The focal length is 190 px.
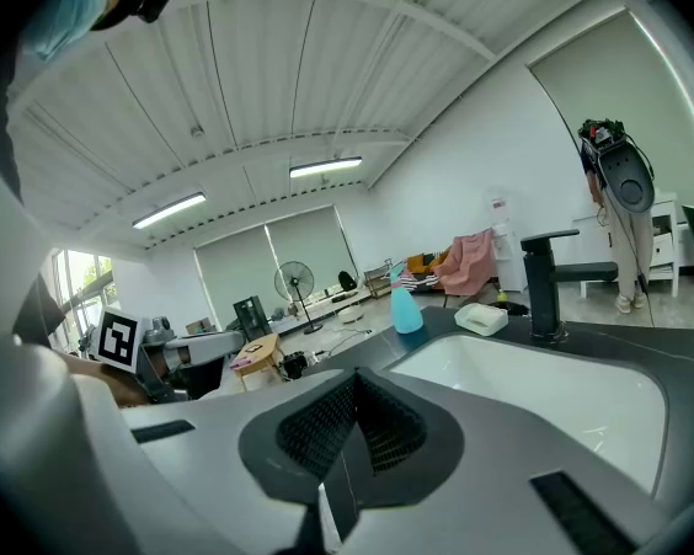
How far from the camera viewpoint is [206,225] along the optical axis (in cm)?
358.0

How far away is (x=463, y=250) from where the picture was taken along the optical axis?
7.501 feet

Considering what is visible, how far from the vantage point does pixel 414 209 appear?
3523 millimetres

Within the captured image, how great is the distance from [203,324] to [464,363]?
4.573m

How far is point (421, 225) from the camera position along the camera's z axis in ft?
11.471

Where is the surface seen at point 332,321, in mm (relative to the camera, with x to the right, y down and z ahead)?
(-298, 924, 3794)

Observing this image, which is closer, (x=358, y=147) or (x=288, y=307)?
(x=358, y=147)

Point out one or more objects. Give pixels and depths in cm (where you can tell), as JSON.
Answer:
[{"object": "spray bottle", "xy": [404, 308], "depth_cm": 51.4}, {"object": "white basin", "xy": [538, 384]}]

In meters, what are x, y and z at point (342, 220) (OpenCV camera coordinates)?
(-0.114, -1.424, 4.538)

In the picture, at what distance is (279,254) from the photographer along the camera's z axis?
422.5 cm

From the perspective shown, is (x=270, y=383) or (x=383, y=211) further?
(x=383, y=211)

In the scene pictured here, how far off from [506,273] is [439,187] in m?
1.793

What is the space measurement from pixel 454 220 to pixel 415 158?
1412 millimetres

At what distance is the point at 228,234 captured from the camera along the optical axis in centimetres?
377.5

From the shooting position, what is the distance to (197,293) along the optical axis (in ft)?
11.660

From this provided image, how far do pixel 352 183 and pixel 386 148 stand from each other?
1.508m

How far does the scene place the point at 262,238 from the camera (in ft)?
13.364

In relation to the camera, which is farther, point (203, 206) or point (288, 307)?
point (288, 307)
